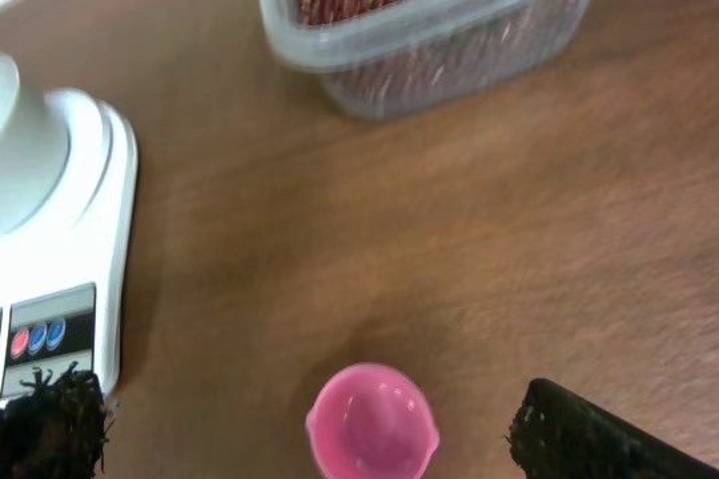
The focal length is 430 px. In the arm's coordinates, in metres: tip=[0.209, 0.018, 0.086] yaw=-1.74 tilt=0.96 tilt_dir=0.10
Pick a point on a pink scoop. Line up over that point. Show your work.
Pink scoop: at (370, 425)
Where the gripper would land: (397, 425)
Error right in the image ~ -0.010 m
Error up in the image ~ 0.000 m
Image right, in the arm's axes = (cos(yaw), sin(yaw)) = (cos(-1.74), sin(-1.74)) = (-0.168, -0.986)
Image up, in the arm's axes = (-sin(yaw), cos(yaw)) = (0.986, -0.168)
Move = error right * image right + error up * image up = -0.010 * (-0.168, -0.986) + 0.000 * (0.986, -0.168) = (0.002, 0.010) m
Goal = tip + move = (0.209, 0.018) + (0.002, 0.010) = (0.211, 0.028) m
Distance to move = sqrt(0.002**2 + 0.010**2) = 0.010 m
Lined up before moving (within 0.02 m)? 0.010 < 0.02, so yes
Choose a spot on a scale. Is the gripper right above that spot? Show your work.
Scale: at (21, 314)
Where the gripper would land: (397, 425)
Error right in the image ~ -0.216 m
Error up in the image ~ 0.063 m
Image right, in the arm's axes = (cos(yaw), sin(yaw)) = (cos(-1.74), sin(-1.74)) = (-0.168, -0.986)
Image up, in the arm's axes = (-sin(yaw), cos(yaw)) = (0.986, -0.168)
Move = error right * image right + error up * image up = -0.216 * (-0.168, -0.986) + 0.063 * (0.986, -0.168) = (0.098, 0.202) m
Goal = tip + move = (0.209, 0.018) + (0.098, 0.202) = (0.307, 0.220) m
Distance to move = sqrt(0.098**2 + 0.202**2) = 0.225 m
Lined up (within 0.02 m)? 0.225 >= 0.02, so no
